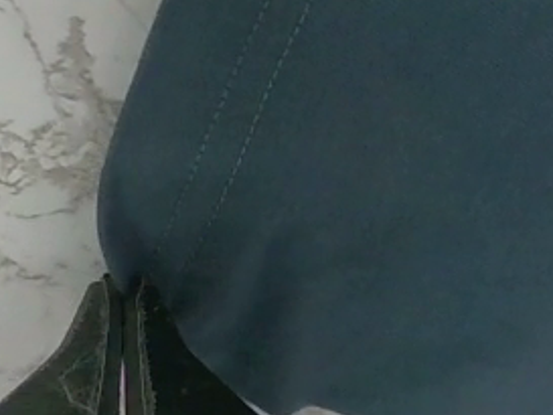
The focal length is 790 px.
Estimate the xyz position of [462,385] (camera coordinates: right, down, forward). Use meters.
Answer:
(0.039, 0.038, 0.179)

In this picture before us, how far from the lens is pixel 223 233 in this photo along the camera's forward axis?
148 millimetres

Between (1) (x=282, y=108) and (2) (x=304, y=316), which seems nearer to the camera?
(1) (x=282, y=108)

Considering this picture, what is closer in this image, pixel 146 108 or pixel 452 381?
pixel 146 108

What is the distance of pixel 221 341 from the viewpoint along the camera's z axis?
0.159 meters

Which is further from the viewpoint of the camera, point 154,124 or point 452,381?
point 452,381

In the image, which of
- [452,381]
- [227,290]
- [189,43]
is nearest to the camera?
[189,43]

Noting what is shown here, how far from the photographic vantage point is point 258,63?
13.4cm

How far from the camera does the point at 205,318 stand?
0.155 meters

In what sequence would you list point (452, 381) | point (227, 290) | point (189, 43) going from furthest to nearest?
1. point (452, 381)
2. point (227, 290)
3. point (189, 43)

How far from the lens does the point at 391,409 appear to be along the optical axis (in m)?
0.178

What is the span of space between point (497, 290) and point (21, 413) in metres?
0.111

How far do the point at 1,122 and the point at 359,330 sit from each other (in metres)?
0.083

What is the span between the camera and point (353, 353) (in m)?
0.168

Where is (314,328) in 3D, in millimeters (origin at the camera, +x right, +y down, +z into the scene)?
(7, 24, 163)

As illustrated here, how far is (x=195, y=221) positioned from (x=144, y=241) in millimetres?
10

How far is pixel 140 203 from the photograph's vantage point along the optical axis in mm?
140

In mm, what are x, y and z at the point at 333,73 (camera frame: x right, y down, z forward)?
(9, -23, 139)

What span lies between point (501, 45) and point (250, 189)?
0.162ft

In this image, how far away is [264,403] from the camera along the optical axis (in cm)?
16.9

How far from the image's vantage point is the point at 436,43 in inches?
5.54

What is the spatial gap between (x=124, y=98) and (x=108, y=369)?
5.0 cm
